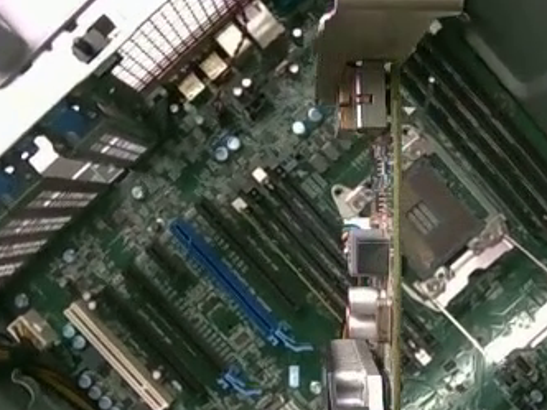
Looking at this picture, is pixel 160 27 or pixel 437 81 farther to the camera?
pixel 437 81

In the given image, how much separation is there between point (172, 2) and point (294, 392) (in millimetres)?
241

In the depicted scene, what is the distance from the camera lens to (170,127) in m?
0.411

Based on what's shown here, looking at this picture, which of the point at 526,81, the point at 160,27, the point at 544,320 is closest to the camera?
the point at 160,27

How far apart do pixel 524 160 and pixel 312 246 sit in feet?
0.469

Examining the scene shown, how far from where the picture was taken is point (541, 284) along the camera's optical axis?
39.5 centimetres

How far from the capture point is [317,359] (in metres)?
0.404

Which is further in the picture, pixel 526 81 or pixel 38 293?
pixel 38 293

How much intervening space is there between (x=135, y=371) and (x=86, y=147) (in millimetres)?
153

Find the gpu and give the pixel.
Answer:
(384, 320)

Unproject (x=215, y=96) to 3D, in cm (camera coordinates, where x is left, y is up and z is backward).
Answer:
(3.5, 6.6, -40.5)

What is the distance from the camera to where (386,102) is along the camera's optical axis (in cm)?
14.2

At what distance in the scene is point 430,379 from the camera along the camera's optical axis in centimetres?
39.9

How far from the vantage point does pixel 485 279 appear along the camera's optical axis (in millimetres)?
397

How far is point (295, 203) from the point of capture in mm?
404

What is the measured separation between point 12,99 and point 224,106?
0.162 m

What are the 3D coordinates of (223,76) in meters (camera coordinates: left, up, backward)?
(0.030, 0.078, -0.403)

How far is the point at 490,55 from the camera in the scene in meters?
0.396

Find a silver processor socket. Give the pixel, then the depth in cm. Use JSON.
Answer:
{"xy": [442, 224], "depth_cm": 39.8}
